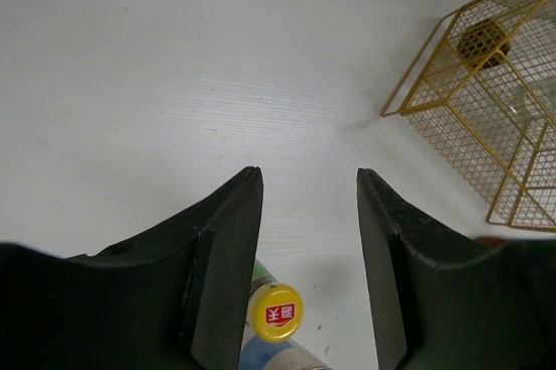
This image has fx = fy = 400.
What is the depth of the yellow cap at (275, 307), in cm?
22.4
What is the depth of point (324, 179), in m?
0.473
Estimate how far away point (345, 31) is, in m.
0.517
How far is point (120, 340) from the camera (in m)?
0.053
